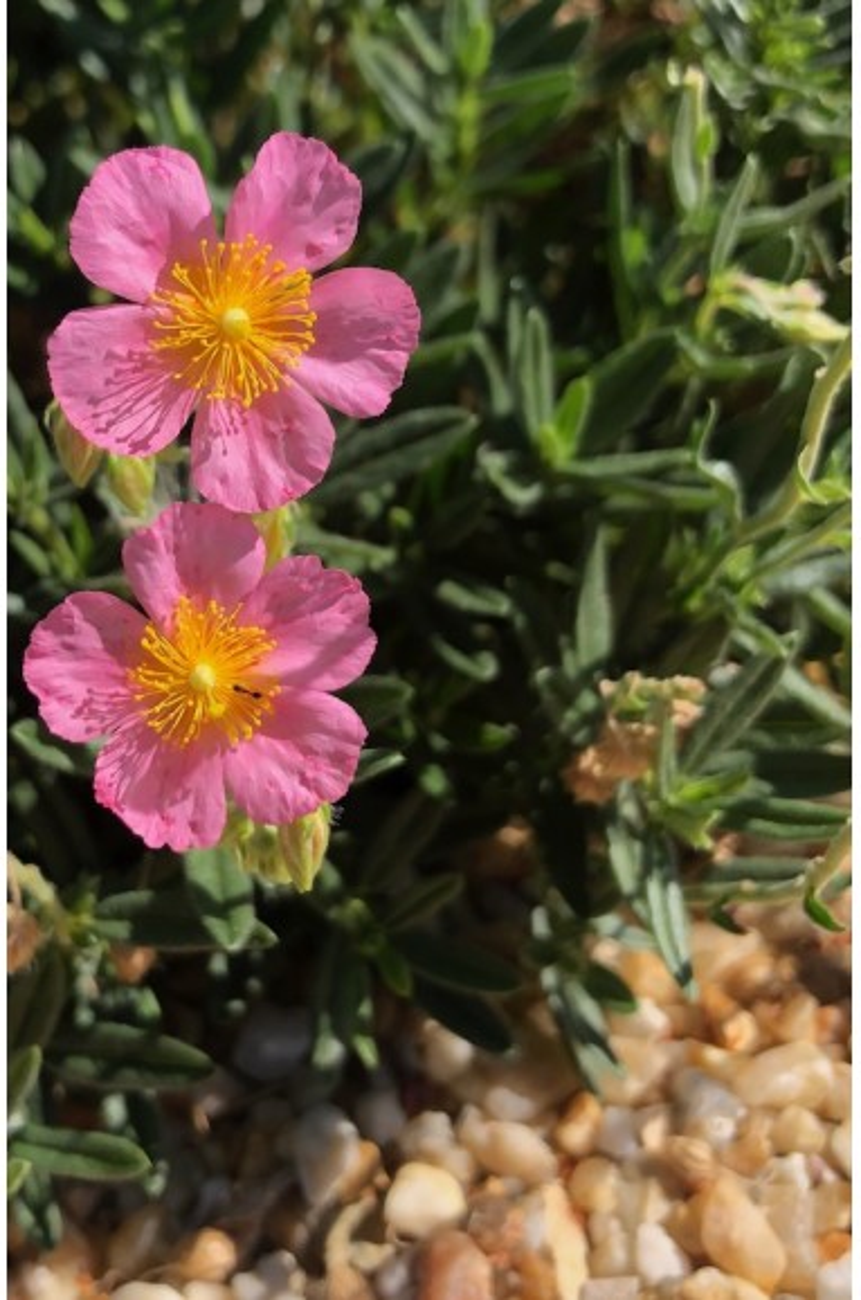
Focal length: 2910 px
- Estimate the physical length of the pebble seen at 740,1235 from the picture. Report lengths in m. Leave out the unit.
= 0.010
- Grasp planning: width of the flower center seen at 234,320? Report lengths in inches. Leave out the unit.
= 0.4
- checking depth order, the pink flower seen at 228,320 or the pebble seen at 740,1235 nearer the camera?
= pink flower
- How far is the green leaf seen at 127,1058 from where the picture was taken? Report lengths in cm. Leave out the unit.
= 24.4
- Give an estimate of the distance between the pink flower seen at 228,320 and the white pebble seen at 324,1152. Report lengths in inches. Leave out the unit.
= 3.3
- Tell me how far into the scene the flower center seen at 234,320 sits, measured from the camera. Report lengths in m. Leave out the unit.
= 0.207
